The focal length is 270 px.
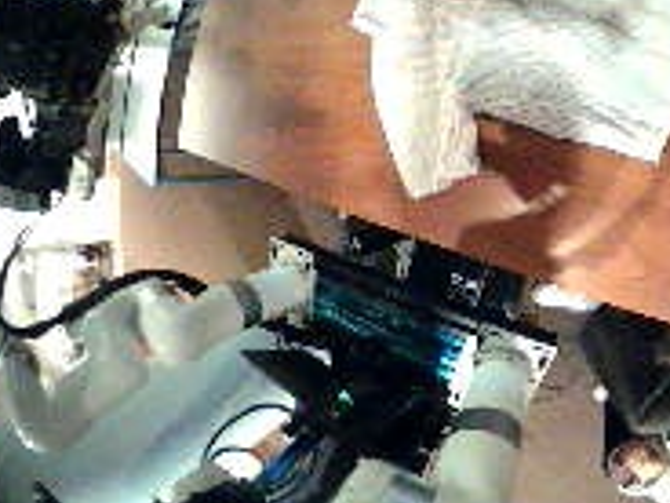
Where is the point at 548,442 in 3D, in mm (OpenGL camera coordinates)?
(996, -1051, -989)

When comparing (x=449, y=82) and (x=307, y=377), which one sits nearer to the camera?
(x=449, y=82)

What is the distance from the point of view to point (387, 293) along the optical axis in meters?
0.49

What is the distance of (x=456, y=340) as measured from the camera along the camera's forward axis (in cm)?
42.6

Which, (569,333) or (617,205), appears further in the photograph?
(569,333)

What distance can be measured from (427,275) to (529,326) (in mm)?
453

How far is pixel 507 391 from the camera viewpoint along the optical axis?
0.31 m

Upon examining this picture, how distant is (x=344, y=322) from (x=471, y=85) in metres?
0.48

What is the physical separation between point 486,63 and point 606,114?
155 millimetres

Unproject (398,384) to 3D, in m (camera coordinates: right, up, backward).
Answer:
(0.117, -0.272, -0.527)

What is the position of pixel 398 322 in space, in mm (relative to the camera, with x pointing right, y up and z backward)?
(111, -132, -491)

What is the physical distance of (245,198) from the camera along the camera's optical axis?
180.7 cm

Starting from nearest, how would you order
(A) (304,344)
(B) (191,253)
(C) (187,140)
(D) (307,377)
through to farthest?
(D) (307,377) < (A) (304,344) < (C) (187,140) < (B) (191,253)

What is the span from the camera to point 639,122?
0.15 meters

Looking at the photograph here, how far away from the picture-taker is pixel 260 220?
1.76 metres

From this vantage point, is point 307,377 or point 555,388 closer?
point 307,377

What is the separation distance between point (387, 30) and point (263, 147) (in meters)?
0.33

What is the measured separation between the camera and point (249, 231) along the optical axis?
1.85 meters

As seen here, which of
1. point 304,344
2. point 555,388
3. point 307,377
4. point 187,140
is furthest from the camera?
point 555,388

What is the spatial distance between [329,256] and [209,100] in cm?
52.0

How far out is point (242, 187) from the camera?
1.81 m

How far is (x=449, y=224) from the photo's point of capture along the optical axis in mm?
335

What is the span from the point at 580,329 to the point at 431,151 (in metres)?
0.85
